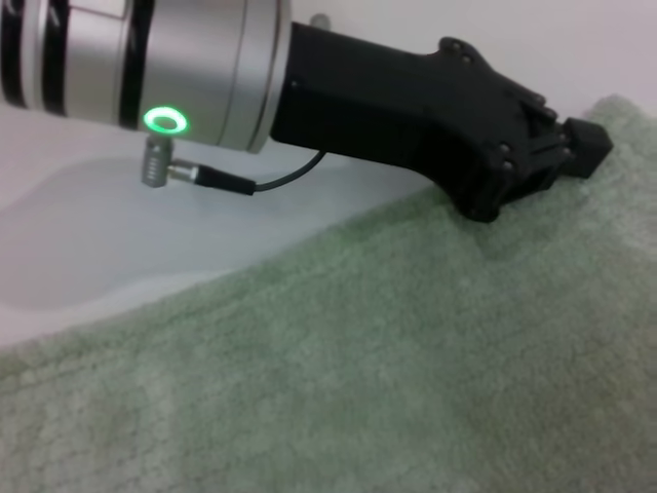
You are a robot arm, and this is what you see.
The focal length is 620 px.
1. Find the towel and give the pixel.
<359, 359>
2. Is the spot at <272, 23> farther from the camera than the spot at <16, 200>, or is it the other way around?
the spot at <16, 200>
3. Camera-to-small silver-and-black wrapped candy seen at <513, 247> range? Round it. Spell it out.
no small silver-and-black wrapped candy visible
